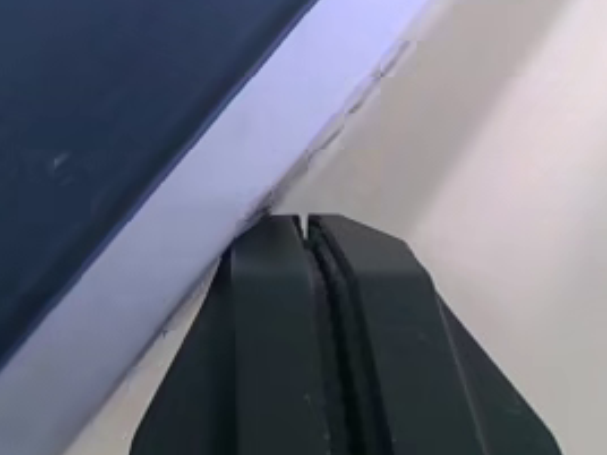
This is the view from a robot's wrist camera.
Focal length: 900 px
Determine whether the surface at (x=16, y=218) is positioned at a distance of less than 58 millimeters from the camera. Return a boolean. False
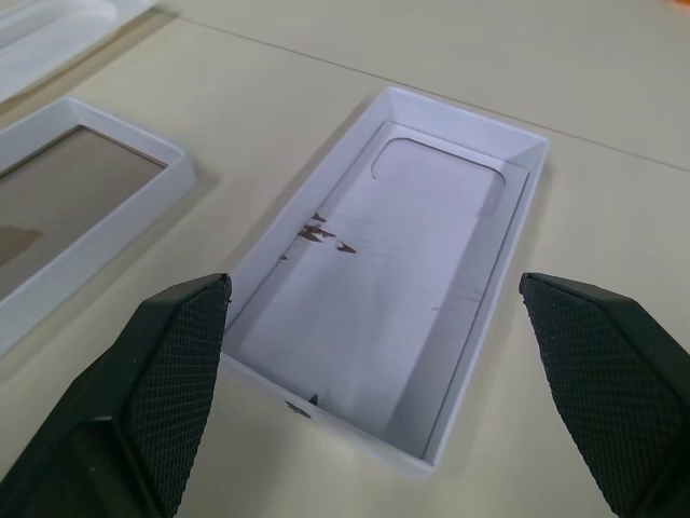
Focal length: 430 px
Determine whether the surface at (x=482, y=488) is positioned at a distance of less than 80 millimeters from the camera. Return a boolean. False
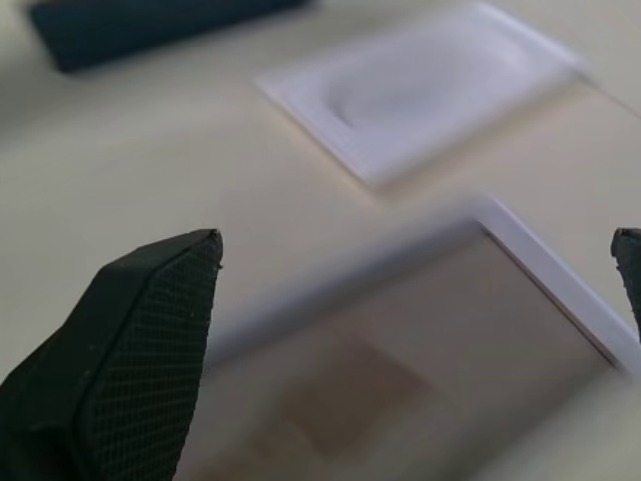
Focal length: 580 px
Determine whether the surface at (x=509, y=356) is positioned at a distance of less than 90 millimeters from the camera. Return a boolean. False
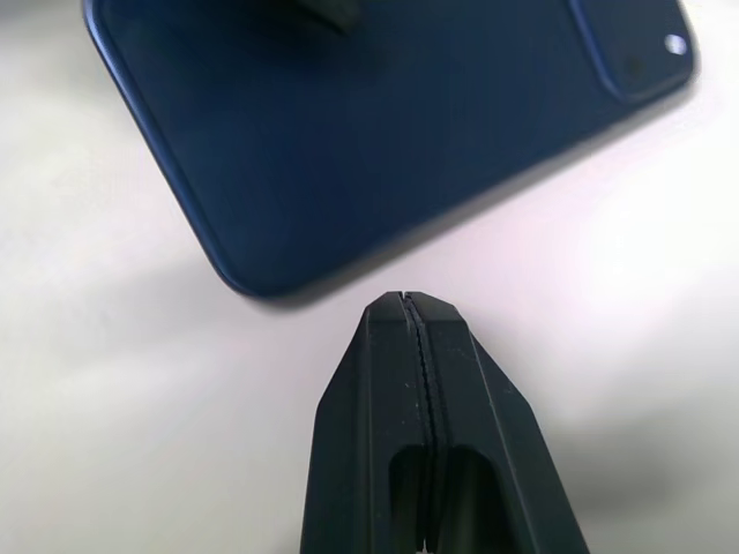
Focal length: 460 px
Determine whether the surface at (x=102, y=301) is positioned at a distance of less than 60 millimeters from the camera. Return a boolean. False
